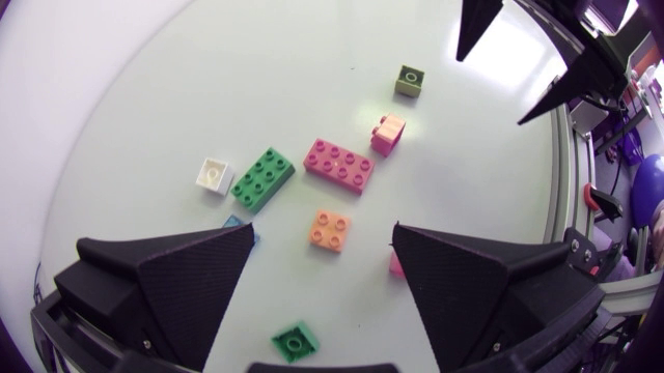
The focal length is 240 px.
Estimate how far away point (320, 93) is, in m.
0.279
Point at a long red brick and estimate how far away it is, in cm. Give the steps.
Pixel: (339, 165)
Edge pixels: (308, 151), (368, 179)
Span in pixels = sqrt((368 - 308)^2 + (179 - 151)^2) = 66 px
Real span: about 6.4 cm
Distance from the camera = focal length * real span / span in pixels = 240 * 6.4 / 66 = 23.3 cm
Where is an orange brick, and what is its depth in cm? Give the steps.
Pixel: (331, 230)
Edge pixels: (322, 248), (335, 214)
Span in pixels = sqrt((335 - 322)^2 + (248 - 214)^2) = 36 px
Real span: about 3.2 cm
Distance from the camera = focal length * real span / span in pixels = 240 * 3.2 / 36 = 21.3 cm
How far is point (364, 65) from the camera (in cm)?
29.1
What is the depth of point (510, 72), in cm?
27.0
